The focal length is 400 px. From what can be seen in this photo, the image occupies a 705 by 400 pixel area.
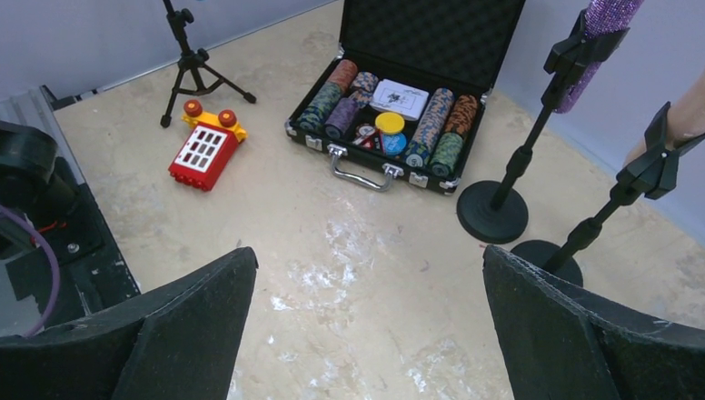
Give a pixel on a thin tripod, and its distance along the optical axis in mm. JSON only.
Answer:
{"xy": [190, 61], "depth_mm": 675}

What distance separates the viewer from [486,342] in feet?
1.64

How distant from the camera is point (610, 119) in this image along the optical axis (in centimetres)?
64.4

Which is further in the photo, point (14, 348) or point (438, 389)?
point (438, 389)

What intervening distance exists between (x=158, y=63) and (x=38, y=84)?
209 mm

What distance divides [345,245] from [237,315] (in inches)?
17.69

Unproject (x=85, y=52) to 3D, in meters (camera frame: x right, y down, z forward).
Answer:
(-0.493, -0.273, 0.752)

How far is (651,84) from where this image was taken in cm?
56.5

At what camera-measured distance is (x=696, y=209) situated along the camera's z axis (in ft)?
1.95

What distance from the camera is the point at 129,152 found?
2.223 ft

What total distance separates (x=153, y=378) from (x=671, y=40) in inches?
27.39

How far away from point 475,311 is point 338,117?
36.9 cm

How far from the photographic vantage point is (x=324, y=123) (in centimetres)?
67.0

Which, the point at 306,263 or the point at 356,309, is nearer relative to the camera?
the point at 356,309

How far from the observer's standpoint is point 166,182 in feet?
2.11

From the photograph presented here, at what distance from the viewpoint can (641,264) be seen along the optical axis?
0.56 meters

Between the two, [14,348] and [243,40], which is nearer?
[14,348]

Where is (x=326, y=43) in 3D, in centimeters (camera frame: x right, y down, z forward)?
(-5.4, -33.0, 84.0)
